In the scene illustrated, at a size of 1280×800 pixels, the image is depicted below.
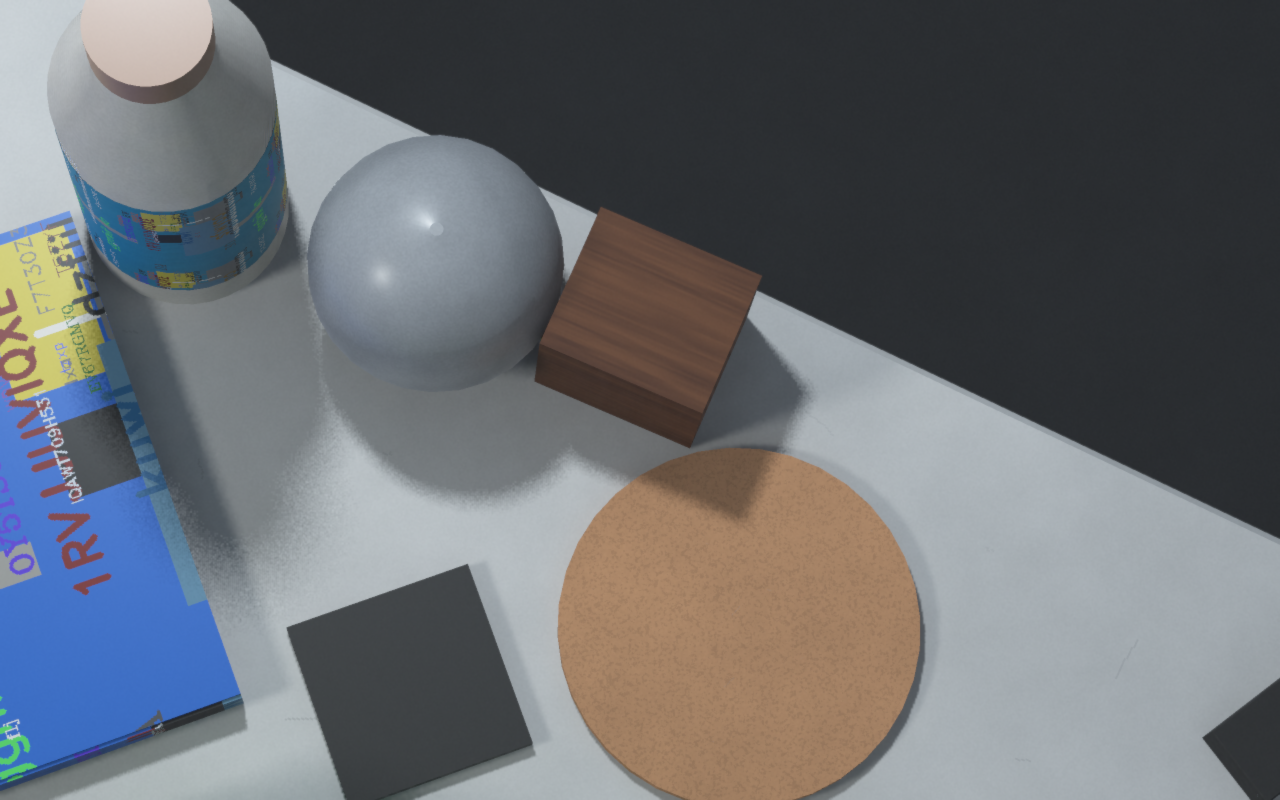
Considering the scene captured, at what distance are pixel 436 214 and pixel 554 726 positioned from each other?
141 millimetres

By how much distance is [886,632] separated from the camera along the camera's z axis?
0.939 m

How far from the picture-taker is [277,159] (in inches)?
35.30

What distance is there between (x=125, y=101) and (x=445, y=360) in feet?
0.392

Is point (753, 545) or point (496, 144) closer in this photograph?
point (753, 545)

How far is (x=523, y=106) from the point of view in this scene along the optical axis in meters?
1.711

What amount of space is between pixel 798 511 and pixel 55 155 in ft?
0.728

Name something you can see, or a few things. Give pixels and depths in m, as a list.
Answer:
- bottle [172,143]: 0.837 m
- block [645,327]: 0.914 m

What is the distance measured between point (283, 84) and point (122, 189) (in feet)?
0.408

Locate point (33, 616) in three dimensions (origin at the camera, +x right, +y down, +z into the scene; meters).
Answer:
(-0.157, 0.056, 0.919)

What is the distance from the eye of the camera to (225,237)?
35.46 inches

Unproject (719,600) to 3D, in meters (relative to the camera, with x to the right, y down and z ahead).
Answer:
(0.021, 0.053, 0.938)

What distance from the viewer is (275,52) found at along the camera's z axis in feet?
5.609

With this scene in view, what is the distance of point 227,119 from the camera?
842 millimetres

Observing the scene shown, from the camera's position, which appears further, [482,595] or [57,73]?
[482,595]

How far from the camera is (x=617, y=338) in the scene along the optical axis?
913mm

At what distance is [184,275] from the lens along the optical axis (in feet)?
3.027

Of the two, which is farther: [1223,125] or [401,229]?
[1223,125]
